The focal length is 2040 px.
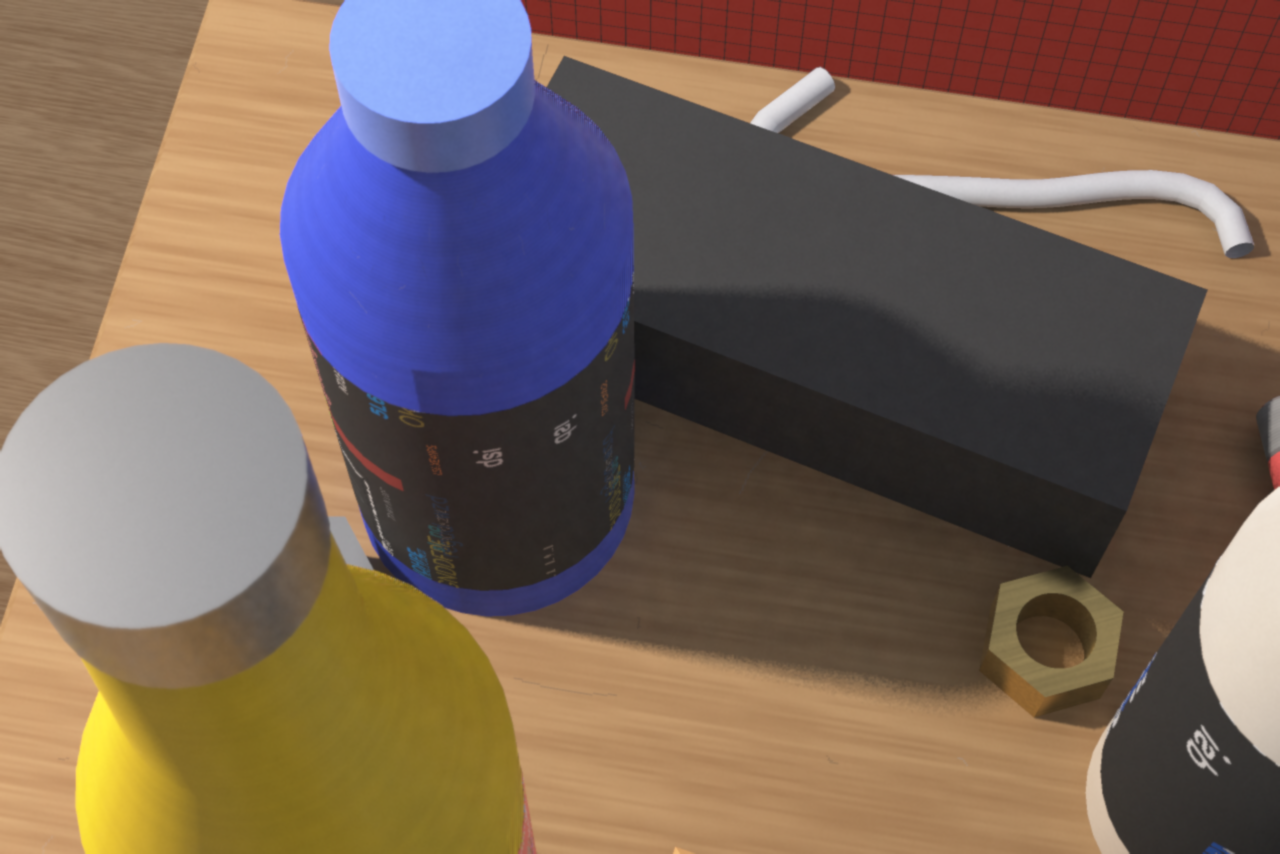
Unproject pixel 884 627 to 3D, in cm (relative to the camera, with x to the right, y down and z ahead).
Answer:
(5.2, 4.3, 43.3)

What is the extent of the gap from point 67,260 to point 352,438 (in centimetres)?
90.8

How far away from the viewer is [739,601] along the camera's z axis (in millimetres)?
436

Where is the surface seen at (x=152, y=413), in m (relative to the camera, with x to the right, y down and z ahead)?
(-0.047, -0.001, 0.198)

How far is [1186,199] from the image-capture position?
1.561ft

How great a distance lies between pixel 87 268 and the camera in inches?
48.41

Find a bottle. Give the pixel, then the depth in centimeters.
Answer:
(468,305), 32.6 centimeters

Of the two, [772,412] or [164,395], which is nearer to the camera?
[164,395]

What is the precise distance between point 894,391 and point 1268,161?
13.1cm

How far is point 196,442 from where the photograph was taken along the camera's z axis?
196 mm

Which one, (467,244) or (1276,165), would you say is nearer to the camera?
(467,244)

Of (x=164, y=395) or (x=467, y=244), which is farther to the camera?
(x=467, y=244)

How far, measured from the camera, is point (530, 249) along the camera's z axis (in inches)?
12.80

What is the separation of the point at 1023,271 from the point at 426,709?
0.218 m

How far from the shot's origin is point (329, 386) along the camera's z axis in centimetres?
36.6

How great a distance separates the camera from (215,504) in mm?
193

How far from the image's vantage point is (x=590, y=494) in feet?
1.311

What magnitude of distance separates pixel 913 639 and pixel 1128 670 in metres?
0.045
